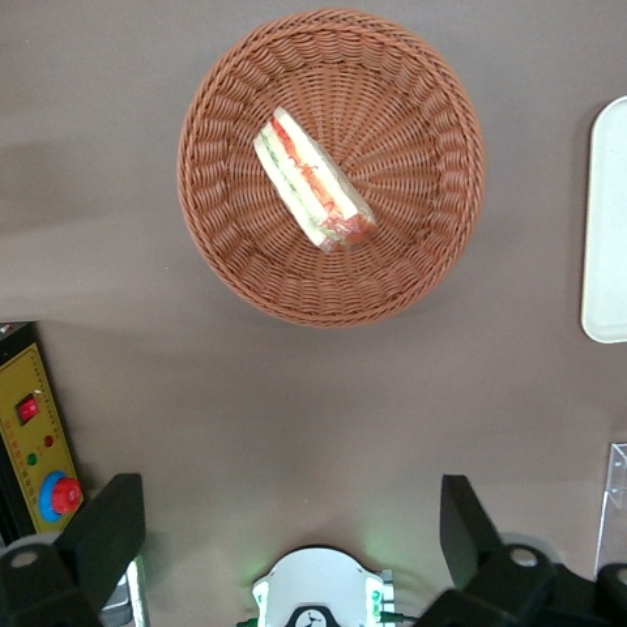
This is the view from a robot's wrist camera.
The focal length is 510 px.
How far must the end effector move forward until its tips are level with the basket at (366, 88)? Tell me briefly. Around 0.367 m to go.
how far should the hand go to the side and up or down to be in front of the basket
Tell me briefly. That's 0.045 m to the right and 0.220 m up.
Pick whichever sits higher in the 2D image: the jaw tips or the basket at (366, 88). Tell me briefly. The basket at (366, 88) is higher in the 2D image.
